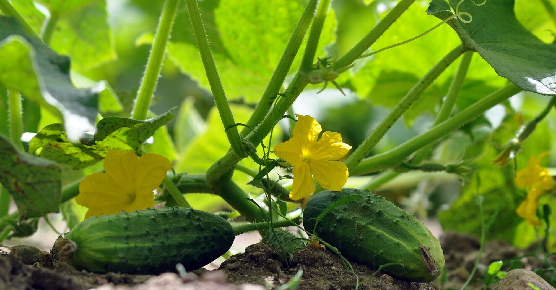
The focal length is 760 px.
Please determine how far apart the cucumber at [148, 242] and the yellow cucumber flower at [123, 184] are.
2.4 in
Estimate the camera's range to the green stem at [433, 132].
19.5 in
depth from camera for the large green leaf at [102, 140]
17.1 in
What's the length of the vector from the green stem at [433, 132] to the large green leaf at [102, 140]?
8.3 in
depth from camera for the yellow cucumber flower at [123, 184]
17.2 in
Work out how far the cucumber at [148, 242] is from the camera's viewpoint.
15.3 in
